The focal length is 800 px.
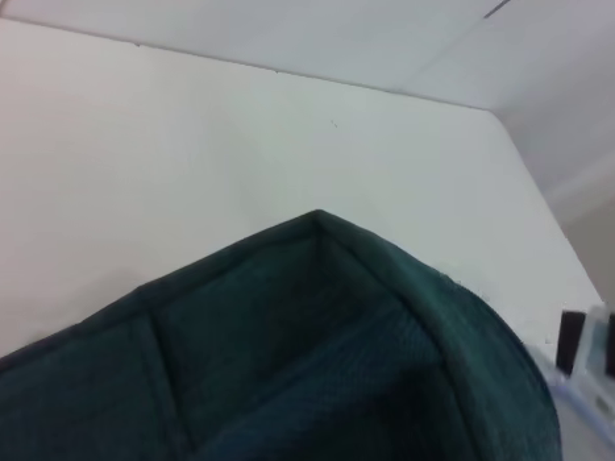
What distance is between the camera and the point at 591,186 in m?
1.493

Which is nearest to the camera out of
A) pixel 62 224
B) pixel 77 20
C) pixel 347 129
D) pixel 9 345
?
pixel 9 345

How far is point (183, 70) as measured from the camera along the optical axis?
1.714 ft

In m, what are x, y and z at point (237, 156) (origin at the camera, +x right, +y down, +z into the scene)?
(-0.045, -0.048, 0.521)

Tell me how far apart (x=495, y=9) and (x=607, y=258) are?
3.885ft

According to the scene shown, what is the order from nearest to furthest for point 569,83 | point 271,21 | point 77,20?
point 77,20
point 271,21
point 569,83

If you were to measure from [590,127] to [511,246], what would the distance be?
0.433 metres

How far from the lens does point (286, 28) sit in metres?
0.553

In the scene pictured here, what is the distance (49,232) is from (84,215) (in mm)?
25

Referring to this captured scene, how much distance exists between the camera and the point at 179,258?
0.438m

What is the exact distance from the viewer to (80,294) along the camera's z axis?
0.380 m

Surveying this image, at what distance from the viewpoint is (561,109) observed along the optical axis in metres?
0.987

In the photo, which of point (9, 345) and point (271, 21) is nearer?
point (9, 345)

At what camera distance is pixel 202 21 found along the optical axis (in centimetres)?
50.4

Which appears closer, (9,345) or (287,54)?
(9,345)

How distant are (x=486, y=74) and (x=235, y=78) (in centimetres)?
31.7

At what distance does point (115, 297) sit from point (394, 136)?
14.27 inches

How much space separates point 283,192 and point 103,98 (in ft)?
0.453

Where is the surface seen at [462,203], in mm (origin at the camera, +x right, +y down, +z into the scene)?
(140, -24, 727)

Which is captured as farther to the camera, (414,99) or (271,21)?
(414,99)

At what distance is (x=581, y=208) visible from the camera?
1651 mm

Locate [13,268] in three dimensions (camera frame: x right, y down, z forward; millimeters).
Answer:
(-132, 17, 362)

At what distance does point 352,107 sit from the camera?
66.4cm
